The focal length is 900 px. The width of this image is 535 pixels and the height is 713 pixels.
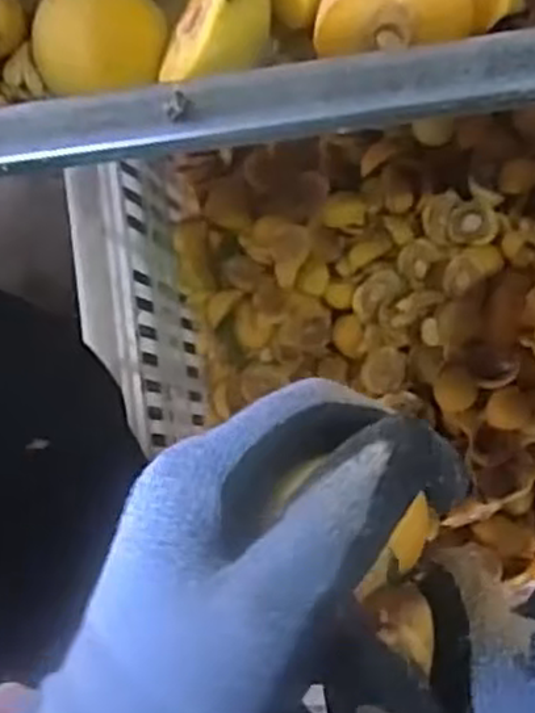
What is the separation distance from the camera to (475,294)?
0.594 metres

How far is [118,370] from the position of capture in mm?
568

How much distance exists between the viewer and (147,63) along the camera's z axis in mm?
397

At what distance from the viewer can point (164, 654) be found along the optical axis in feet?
0.700

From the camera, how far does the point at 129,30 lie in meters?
0.395

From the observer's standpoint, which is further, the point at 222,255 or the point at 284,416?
the point at 222,255

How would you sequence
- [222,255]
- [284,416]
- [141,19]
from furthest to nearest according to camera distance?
[222,255] > [141,19] > [284,416]

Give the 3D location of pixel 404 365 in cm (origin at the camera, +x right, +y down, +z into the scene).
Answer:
(9.3, 0.8, 60.7)

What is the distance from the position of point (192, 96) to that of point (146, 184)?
0.951 ft

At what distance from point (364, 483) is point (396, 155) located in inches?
17.83

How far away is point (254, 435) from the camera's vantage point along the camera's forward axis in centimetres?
23.5

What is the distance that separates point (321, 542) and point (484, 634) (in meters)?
0.058

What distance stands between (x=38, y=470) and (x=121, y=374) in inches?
7.58

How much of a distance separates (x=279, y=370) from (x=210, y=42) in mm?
344

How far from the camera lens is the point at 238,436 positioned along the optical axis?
0.236m

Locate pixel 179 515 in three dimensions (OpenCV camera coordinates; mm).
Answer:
(-21, 39, 222)

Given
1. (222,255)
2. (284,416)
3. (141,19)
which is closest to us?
(284,416)

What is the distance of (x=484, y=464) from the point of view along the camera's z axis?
0.579 meters

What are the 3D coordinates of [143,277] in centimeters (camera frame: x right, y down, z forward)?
(-7.6, -4.7, 61.8)

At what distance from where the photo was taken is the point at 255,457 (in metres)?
0.233

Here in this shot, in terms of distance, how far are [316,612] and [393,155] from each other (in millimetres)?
474

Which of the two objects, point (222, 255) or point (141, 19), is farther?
point (222, 255)
